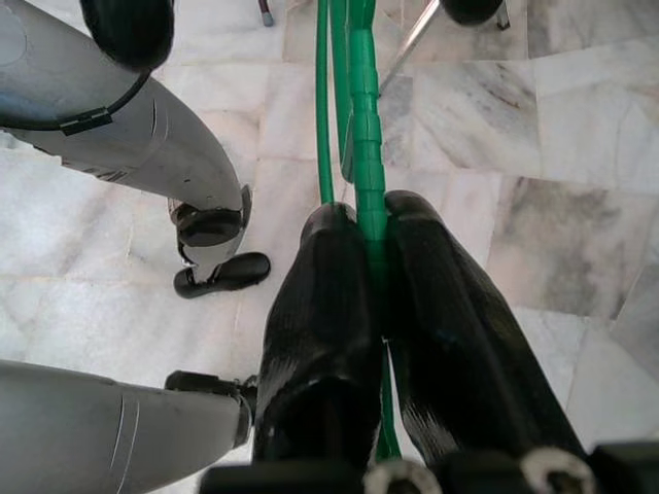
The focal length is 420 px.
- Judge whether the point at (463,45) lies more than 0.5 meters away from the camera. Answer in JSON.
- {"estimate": true}
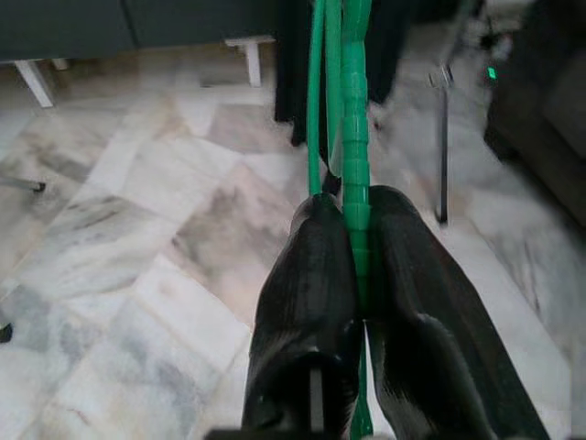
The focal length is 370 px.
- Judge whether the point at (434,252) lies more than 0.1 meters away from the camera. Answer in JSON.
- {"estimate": false}
